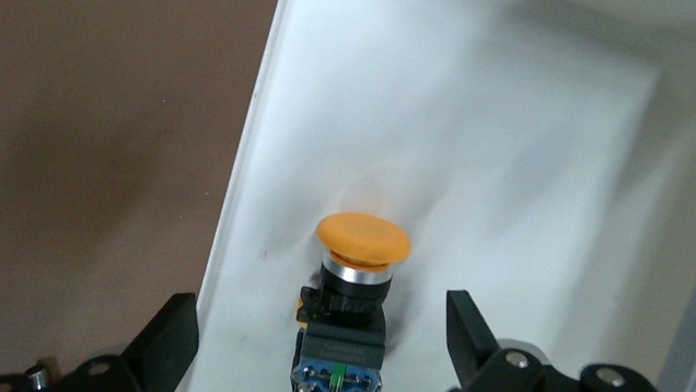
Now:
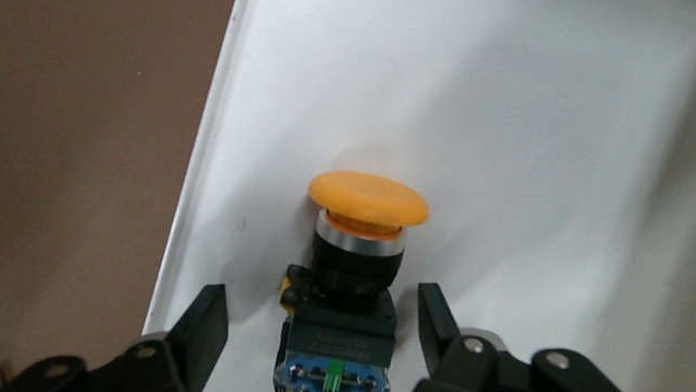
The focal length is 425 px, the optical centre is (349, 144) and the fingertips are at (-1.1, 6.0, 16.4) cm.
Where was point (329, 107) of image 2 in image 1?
[333, 159]
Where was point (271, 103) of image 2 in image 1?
[286, 157]
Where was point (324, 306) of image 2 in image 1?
[329, 322]
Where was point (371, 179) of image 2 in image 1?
[366, 218]
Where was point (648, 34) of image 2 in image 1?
[595, 93]
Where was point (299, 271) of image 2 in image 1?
[310, 291]
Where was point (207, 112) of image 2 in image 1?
[235, 168]
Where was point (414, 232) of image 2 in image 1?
[402, 259]
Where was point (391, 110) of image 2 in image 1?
[382, 159]
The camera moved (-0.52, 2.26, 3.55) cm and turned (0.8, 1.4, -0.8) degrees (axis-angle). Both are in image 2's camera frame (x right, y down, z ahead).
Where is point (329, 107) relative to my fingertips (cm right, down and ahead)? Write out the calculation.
Same point in image 1: (333, 159)
Lens distortion: small
Corrected for the turn = (333, 159) rotated by (-0.8, -1.4, 0.8) degrees = (322, 165)
Parallax in y = 165 − 107 = 58 px
Pixels from centre = 165 − 144 = 21 px
Depth = (focal length × move down − pixels from centre × move ahead) / parallax = (425 × 2.26 − 21 × 3.55) / 58 = (960.5 − 74.55) / 58 = 885.95 / 58 = 15.3 cm
Right of the camera = (x − centre x) × depth / focal length = (329 − 349) × 15.3 / 425 = -0.7 cm
Down from the camera = (y − centre y) × depth / focal length = (107 − 144) × 15.3 / 425 = -1.3 cm
From the fingertips = (right, down, depth) − fingertips = (-0.7, -1.3, 15.3) − (-1.1, 6.0, 16.4) = (0.4, -7.3, -1.1) cm
Between the fingers? no
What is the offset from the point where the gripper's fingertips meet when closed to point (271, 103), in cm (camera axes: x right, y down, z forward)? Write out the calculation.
Same point in image 1: (286, 157)
Lens distortion: small
Corrected for the turn = (286, 157) rotated by (-0.8, -1.4, 0.8) degrees = (275, 162)
Parallax in y = 162 − 103 = 59 px
Pixels from centre = 162 − 144 = 18 px
Depth = (focal length × move down − pixels from centre × move ahead) / parallax = (425 × 2.26 − 18 × 3.55) / 59 = (960.5 − 63.9) / 59 = 896.6 / 59 = 15.2 cm
Right of the camera = (x − centre x) × depth / focal length = (271 − 349) × 15.2 / 425 = -2.8 cm
Down from the camera = (y − centre y) × depth / focal length = (103 − 144) × 15.2 / 425 = -1.5 cm
From the fingertips = (right, down, depth) − fingertips = (-2.8, -1.5, 15.2) − (-1.1, 6.0, 16.4) = (-1.7, -7.5, -1.2) cm
Between the fingers? no
